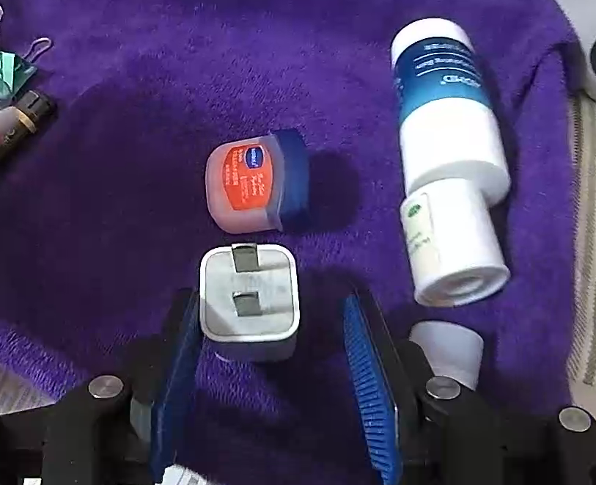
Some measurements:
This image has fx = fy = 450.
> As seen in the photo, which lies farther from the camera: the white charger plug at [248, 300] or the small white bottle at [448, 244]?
The small white bottle is the farther one.
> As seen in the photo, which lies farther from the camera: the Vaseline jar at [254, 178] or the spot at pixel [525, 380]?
The Vaseline jar at [254, 178] is the farther one.
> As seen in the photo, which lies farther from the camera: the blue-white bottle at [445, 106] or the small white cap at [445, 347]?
The blue-white bottle is the farther one.
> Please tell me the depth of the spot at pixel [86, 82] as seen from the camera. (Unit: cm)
Close to 20.3 cm.
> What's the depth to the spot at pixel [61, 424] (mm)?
Approximately 65 mm.
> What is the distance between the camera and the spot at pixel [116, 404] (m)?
Somewhere near 0.072 m.
